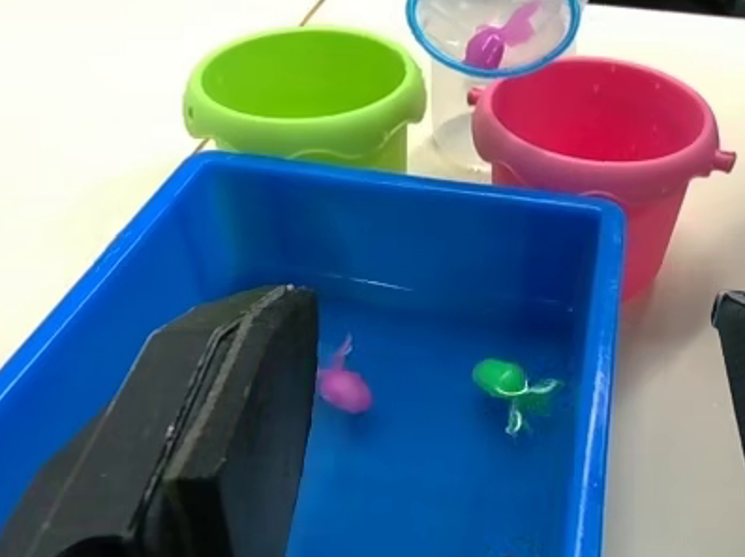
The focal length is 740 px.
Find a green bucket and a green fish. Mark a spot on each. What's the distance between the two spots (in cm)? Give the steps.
Green bucket: at (310, 92), depth ≈ 41.1 cm
Green fish: at (498, 377), depth ≈ 31.1 cm
Difference in the image plane ≈ 18.3 cm
Depth difference = 41.1 - 31.1 = 10.0 cm
Distance = √(difference in the image plane² + depth difference²) = √(18.3² + 10.0²) = 20.9 cm
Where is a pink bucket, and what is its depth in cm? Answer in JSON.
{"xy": [599, 128], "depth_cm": 39.0}
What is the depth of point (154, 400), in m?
0.063
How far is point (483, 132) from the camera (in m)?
0.337
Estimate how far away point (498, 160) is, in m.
0.333
